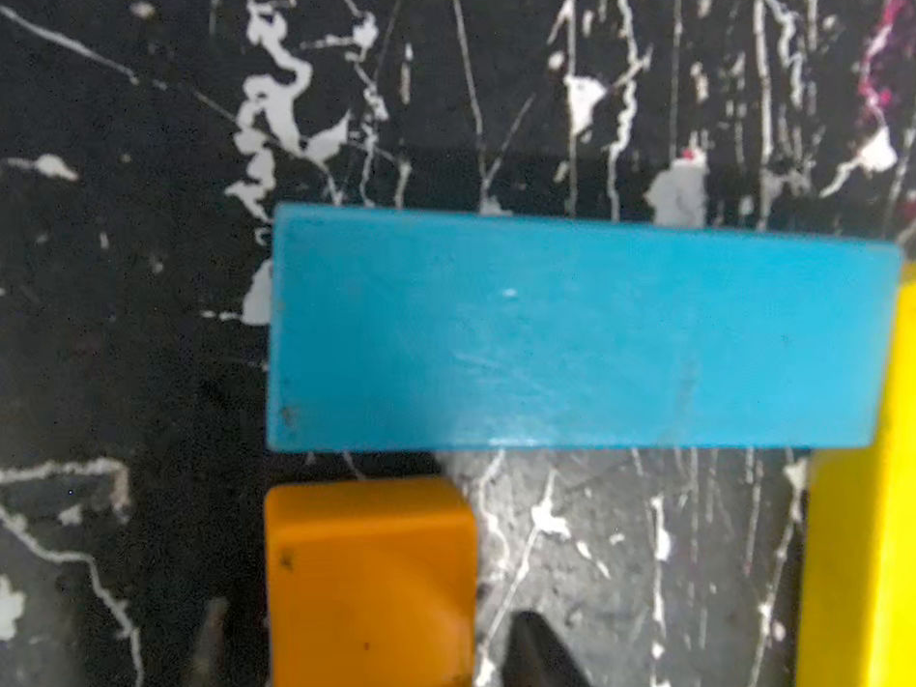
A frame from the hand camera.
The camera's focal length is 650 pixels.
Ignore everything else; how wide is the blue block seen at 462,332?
Close to 2.8 centimeters.
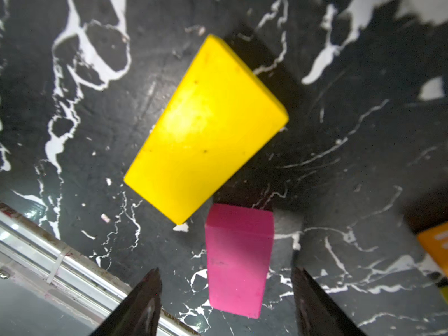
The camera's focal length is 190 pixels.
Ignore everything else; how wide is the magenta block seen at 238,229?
Close to 2.8 centimeters.
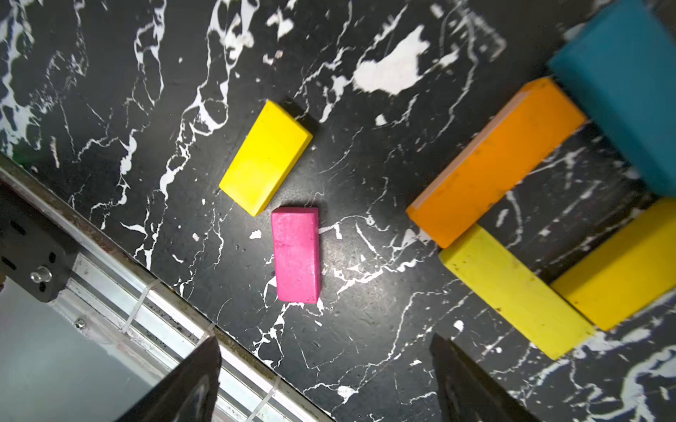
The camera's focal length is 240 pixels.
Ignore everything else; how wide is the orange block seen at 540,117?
Close to 3.1 centimeters.
